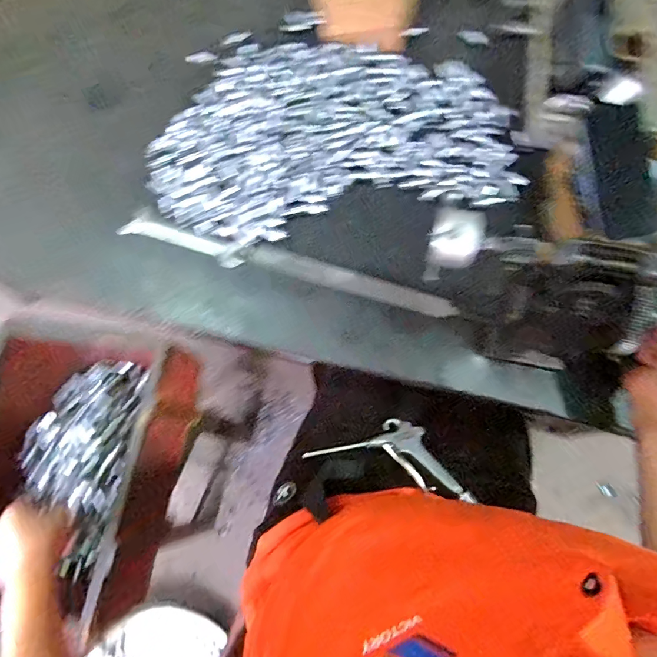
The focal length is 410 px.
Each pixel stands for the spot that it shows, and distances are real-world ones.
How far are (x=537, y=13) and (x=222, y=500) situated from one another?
1086 millimetres

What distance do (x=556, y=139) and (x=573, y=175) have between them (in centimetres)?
5.4

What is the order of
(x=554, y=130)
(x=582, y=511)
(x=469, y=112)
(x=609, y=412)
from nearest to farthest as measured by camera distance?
(x=609, y=412) < (x=554, y=130) < (x=469, y=112) < (x=582, y=511)

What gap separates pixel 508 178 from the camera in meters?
0.547

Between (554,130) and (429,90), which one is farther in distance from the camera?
(429,90)

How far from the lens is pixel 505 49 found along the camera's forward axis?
1.923 ft

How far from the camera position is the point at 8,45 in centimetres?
72.5

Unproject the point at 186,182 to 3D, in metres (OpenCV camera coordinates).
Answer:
(-0.190, -0.196, 0.548)

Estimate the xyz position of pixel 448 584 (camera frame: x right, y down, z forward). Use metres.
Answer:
(0.068, 0.145, 0.232)

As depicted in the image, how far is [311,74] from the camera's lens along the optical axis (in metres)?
0.596

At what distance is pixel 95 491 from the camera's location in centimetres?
57.6

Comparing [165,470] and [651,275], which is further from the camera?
[165,470]

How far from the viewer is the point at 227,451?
99.4 cm

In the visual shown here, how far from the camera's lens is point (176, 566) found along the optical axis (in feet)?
3.013

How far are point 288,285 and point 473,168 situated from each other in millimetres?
300

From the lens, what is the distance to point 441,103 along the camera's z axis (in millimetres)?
600

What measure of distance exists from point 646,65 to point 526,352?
0.412 m

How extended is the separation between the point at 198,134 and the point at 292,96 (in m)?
0.144

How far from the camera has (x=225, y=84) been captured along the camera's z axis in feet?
1.970

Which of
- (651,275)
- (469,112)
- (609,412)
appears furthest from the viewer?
(469,112)

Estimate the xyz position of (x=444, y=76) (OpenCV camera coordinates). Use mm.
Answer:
(175, -381, 617)

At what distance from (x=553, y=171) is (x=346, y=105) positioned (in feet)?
0.967

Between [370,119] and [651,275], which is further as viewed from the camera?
[370,119]
